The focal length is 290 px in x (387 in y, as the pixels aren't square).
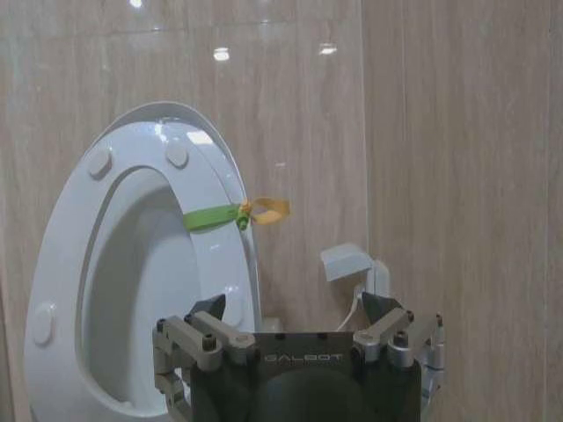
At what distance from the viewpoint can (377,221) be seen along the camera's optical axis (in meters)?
0.750

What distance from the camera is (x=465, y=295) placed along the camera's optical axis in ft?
1.346

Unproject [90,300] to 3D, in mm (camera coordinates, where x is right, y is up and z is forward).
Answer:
(-327, -110, 476)

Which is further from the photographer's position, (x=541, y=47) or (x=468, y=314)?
(x=468, y=314)

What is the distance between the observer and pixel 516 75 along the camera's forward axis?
309 millimetres

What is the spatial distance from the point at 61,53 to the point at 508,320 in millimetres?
1091

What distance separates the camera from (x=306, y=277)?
32.46 inches

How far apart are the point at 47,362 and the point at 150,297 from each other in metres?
0.163

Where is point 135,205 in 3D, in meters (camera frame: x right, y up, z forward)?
(-0.274, 0.011, 0.525)

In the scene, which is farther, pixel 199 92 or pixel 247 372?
pixel 199 92

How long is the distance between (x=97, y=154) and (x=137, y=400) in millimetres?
330

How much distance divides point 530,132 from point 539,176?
0.036 meters

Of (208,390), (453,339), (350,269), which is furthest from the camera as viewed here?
(350,269)

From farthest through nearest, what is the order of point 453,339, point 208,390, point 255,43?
point 255,43, point 453,339, point 208,390

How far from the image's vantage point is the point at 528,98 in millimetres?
297

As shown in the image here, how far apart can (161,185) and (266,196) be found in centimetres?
33.3

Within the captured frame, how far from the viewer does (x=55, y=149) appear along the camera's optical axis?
796 mm

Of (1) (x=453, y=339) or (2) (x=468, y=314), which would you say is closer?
(2) (x=468, y=314)

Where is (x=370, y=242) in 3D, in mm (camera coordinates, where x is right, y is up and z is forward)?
(246, -61, 810)

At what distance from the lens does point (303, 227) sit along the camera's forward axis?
82.0 centimetres

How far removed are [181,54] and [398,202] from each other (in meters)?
0.642

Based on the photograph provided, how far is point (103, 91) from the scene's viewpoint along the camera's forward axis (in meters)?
0.791

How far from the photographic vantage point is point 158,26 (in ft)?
2.585
